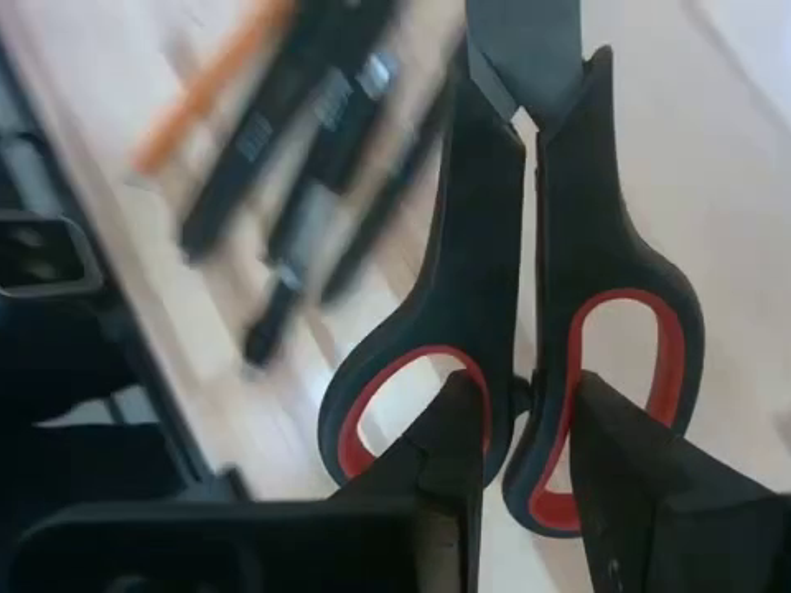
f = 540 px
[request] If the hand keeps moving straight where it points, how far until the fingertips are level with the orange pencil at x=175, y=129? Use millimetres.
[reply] 160 millimetres.
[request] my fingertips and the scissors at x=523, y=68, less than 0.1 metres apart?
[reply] yes
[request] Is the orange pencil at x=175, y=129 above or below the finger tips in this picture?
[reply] The orange pencil at x=175, y=129 appears above the finger tips in the picture.
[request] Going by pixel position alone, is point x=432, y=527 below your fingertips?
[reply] Yes.
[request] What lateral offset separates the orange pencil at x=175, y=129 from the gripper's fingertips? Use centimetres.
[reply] From here, 14.5 centimetres to the left.
